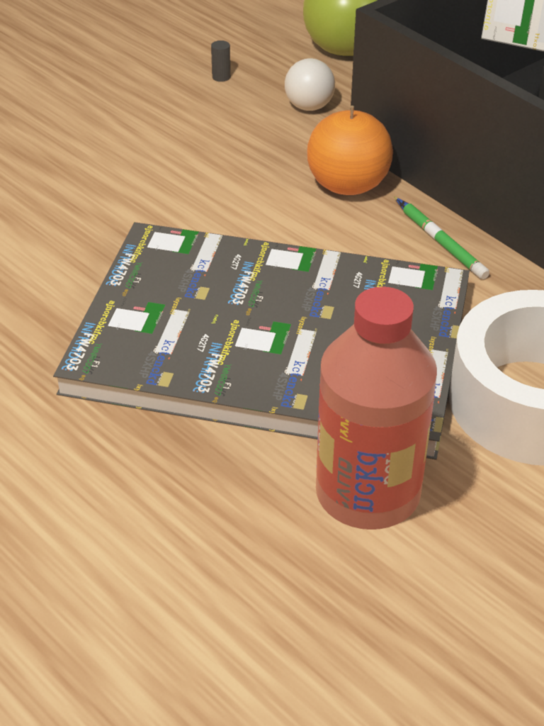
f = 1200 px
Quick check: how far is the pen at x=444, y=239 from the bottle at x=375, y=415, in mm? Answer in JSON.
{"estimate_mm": 287}
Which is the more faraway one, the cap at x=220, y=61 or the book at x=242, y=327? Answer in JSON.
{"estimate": "cap"}
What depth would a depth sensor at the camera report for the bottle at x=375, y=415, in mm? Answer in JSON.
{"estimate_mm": 628}
